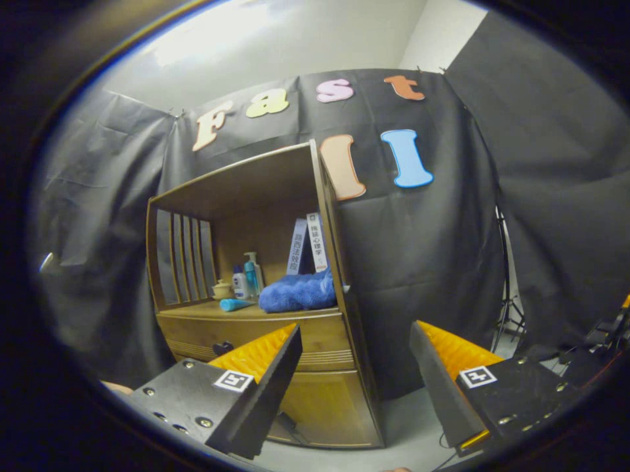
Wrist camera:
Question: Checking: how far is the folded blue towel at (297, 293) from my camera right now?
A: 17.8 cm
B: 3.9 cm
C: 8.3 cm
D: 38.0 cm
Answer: D: 38.0 cm

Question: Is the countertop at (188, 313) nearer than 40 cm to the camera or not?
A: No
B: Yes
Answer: A: No

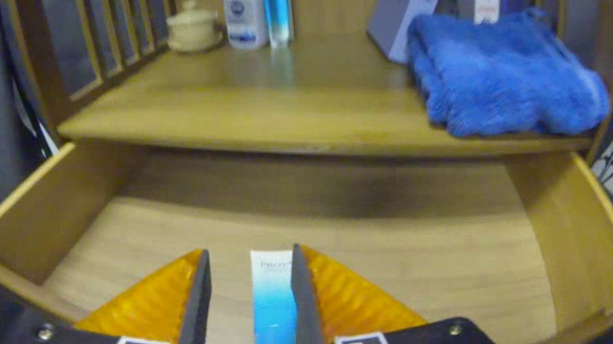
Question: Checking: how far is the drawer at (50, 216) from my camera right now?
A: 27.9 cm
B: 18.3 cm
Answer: A: 27.9 cm

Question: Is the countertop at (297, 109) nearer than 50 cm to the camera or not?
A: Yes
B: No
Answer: A: Yes

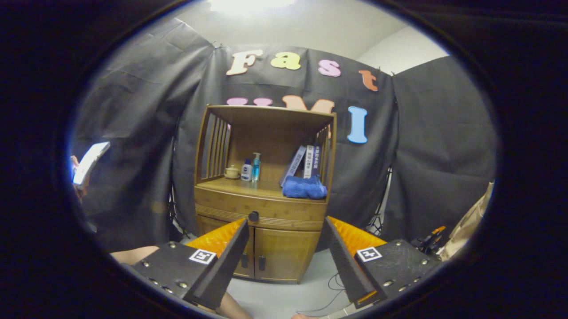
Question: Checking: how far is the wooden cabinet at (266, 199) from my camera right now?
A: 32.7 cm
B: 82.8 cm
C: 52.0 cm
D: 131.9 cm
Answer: C: 52.0 cm

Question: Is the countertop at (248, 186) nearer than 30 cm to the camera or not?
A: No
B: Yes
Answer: A: No

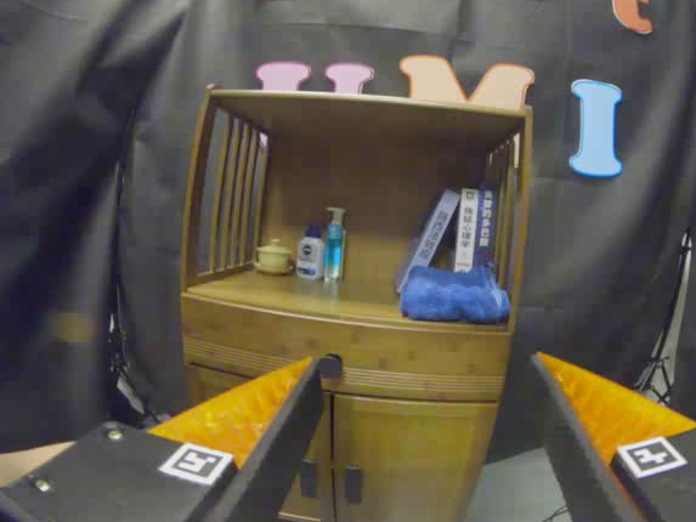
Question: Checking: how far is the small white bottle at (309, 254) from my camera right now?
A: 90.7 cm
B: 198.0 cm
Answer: A: 90.7 cm

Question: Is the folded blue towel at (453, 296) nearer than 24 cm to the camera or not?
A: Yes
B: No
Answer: B: No

